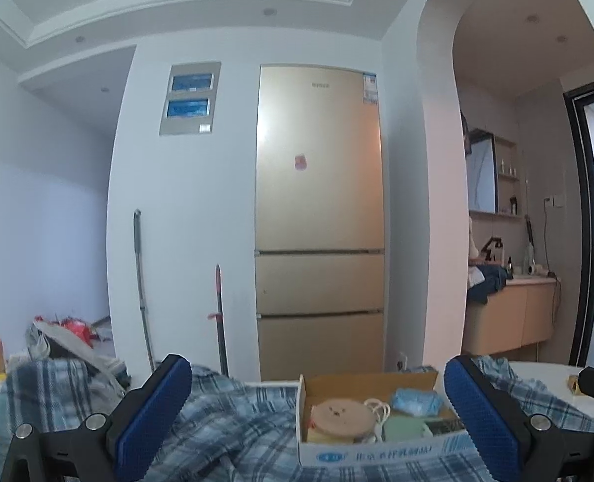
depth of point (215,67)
166.0 cm

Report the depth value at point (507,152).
184.9 cm

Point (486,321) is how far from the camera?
132.8 cm

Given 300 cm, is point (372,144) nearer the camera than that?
Yes

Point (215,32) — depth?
166.4 cm

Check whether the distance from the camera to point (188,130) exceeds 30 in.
Yes

